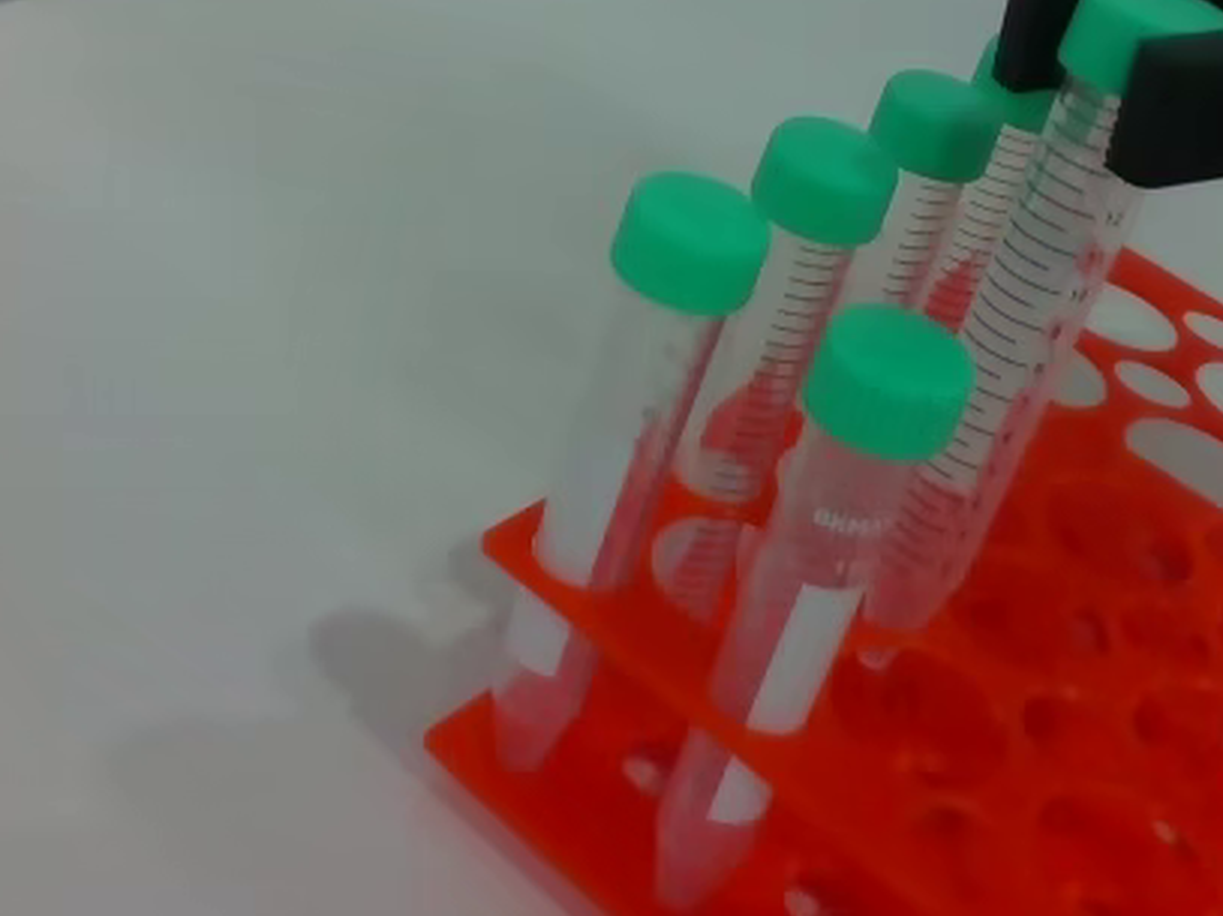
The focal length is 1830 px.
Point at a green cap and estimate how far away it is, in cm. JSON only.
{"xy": [890, 382], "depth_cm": 22.0}
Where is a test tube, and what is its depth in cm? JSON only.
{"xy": [689, 241], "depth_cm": 23.2}
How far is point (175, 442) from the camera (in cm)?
34.6
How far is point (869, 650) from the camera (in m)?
0.28
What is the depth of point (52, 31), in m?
0.45
